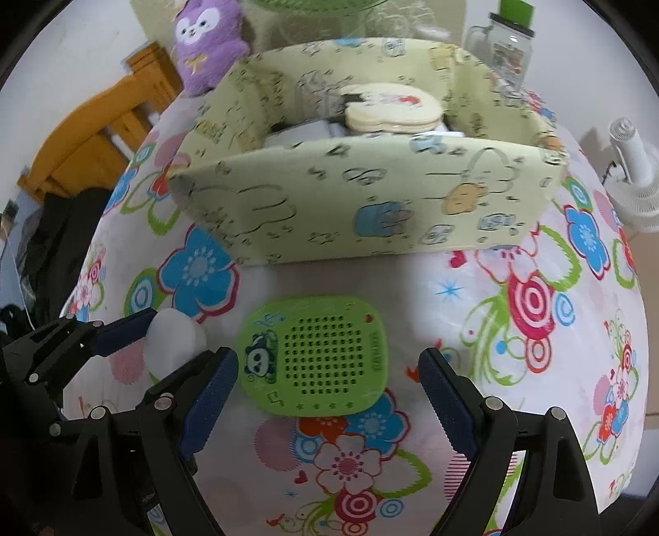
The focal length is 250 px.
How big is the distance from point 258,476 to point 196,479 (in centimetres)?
5.5

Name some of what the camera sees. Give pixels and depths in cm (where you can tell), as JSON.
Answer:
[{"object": "cream round tin", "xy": [391, 107], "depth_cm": 14.2}, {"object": "white case", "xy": [175, 342], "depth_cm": 12.9}, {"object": "green perforated panda case", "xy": [315, 359], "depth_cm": 14.3}, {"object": "small white fan", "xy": [634, 173]}, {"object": "pale yellow cartoon-print box", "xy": [371, 198], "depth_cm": 10.6}, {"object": "green lid", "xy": [516, 12]}]

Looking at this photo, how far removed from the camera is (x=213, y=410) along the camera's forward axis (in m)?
0.08

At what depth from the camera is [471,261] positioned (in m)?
0.16

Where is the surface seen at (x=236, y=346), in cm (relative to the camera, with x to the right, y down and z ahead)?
(-5.9, 4.1, 15.2)

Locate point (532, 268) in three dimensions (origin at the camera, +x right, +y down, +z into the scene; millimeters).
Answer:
(161, -11, 152)

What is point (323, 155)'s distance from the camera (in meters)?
0.08

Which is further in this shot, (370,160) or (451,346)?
(451,346)

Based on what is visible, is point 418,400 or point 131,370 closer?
point 418,400

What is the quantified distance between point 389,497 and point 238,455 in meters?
0.10

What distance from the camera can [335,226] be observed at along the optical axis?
126 mm

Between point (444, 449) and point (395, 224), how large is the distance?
0.456 ft

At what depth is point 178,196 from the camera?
0.320 ft

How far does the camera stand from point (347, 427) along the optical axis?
0.13 meters

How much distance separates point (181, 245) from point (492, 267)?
0.25 metres

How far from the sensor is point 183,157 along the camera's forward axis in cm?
9.3

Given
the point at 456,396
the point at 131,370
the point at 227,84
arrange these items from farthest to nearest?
the point at 131,370
the point at 227,84
the point at 456,396

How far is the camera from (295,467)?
0.416 feet
